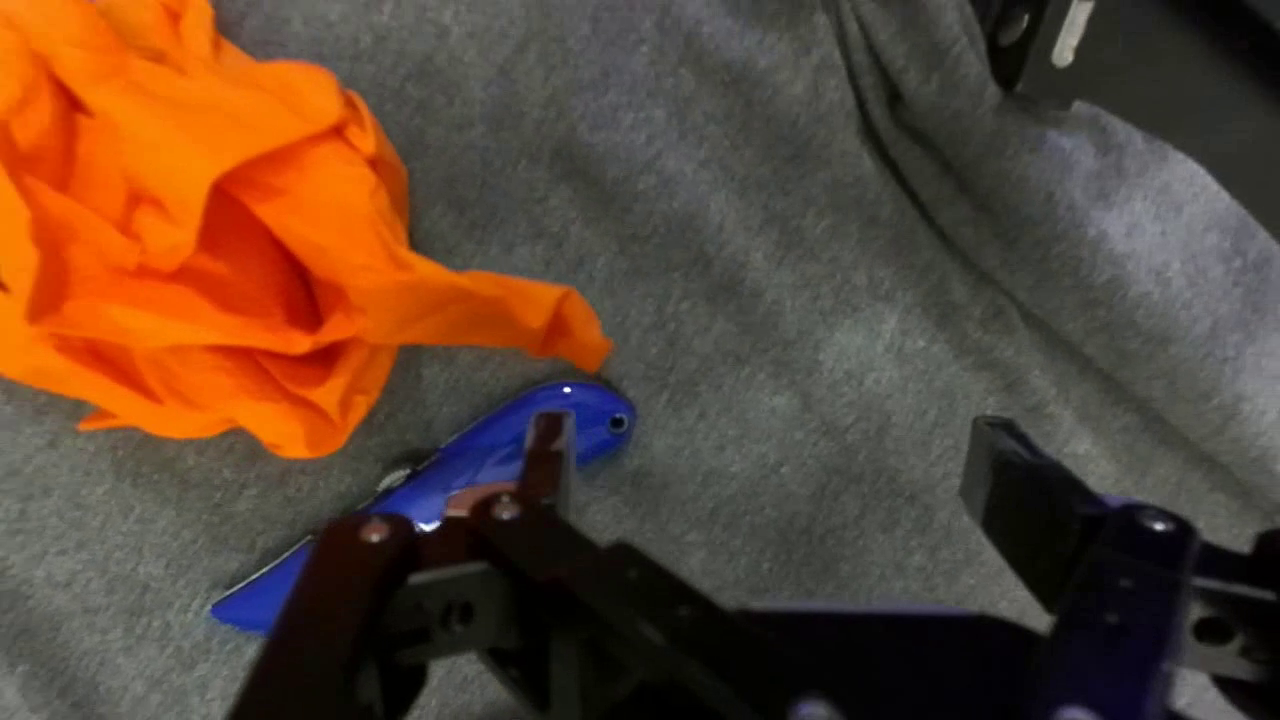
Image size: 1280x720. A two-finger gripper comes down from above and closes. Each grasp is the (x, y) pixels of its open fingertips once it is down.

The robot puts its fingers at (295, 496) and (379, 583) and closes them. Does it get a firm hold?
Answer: No

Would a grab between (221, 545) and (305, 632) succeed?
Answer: Yes

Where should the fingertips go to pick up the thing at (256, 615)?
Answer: [[234, 542], [312, 623]]

